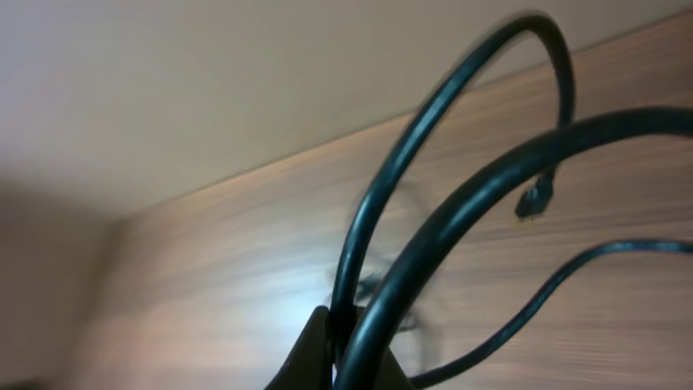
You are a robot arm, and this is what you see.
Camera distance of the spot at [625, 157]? It's about 15 inches away.
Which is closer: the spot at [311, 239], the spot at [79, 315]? Should be the spot at [311, 239].
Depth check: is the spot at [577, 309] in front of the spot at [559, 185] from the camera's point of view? Yes
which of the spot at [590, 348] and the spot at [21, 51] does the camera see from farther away The spot at [21, 51] is the farther one.
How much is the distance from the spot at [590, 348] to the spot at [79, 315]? approx 43 inches
